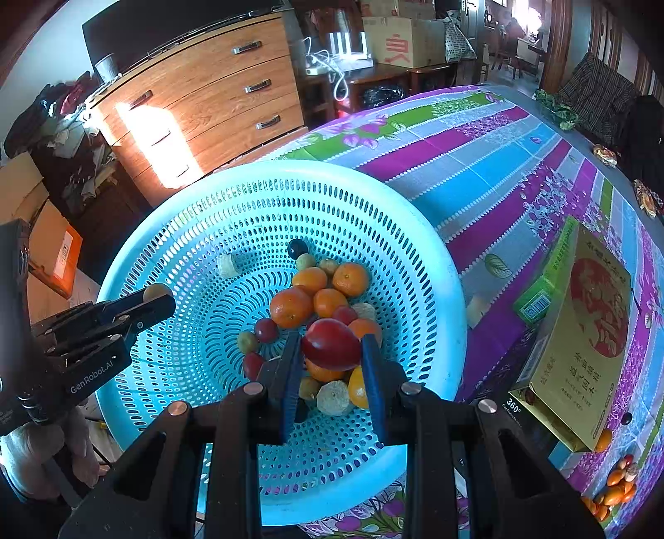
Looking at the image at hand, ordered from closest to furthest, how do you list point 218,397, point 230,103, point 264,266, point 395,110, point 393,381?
point 393,381
point 218,397
point 264,266
point 395,110
point 230,103

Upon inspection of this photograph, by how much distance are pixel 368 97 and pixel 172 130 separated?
87.2 cm

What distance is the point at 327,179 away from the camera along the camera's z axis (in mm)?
270

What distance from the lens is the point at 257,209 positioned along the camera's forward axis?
29.0cm

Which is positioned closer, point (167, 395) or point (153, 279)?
point (167, 395)

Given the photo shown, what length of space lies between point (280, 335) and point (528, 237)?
0.394m

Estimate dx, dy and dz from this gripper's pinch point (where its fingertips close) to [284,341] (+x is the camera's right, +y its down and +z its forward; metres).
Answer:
(-0.052, 0.035, 0.136)

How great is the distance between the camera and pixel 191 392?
0.768 feet

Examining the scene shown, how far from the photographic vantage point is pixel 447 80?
46.17 inches

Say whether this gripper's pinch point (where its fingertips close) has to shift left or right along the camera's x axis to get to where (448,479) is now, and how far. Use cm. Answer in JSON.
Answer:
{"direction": "right", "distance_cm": 2.6}

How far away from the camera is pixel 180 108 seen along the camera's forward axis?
2.095ft

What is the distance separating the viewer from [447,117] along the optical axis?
1.594 feet

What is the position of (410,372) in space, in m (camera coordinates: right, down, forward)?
(0.064, 0.080, 0.191)

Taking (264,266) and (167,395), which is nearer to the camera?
(167,395)

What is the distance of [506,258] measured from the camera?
30.1cm

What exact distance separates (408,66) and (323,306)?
1411 millimetres

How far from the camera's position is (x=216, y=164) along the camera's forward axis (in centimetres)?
90.0

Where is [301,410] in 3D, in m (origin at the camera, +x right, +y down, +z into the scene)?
(-0.029, 0.129, 0.218)

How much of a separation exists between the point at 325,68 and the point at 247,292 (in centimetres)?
108.8

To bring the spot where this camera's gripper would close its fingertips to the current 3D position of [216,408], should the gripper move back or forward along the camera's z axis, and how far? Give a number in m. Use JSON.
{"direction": "back", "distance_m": 0.059}

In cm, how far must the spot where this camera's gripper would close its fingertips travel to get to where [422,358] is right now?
9.0

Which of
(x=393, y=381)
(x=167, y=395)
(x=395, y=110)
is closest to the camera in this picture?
(x=393, y=381)

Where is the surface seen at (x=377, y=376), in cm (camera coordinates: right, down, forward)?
(1.6, 3.7, 8.6)

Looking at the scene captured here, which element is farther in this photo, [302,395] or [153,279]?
[153,279]

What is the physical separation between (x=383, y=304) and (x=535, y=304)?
0.619 feet

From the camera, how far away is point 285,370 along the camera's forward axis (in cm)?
9.0

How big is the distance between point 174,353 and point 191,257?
0.395ft
